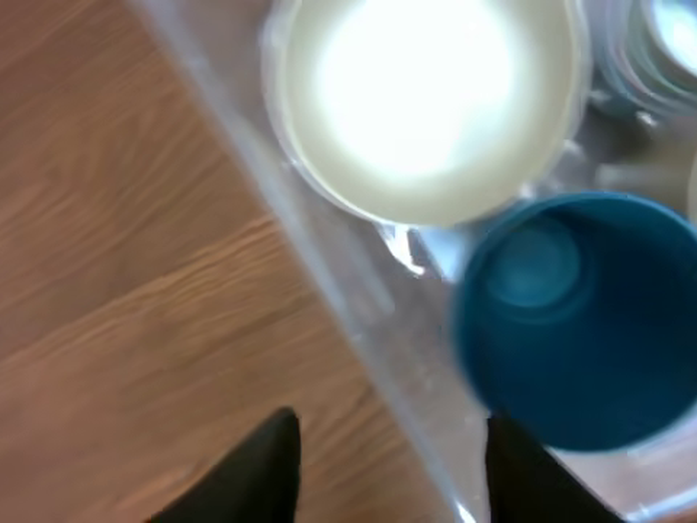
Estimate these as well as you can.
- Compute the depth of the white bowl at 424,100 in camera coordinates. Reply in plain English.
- That's 31.4 cm.
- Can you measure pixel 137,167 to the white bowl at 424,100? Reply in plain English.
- roughly 24.8 cm
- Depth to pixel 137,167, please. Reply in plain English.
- It's roughly 41.2 cm from the lens.
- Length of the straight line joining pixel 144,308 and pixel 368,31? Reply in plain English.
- About 29.7 cm.
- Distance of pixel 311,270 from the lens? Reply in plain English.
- Looks like 38.9 cm.
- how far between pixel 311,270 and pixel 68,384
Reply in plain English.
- Close to 26.4 cm.
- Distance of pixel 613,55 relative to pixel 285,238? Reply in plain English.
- Best guess: 26.2 cm.
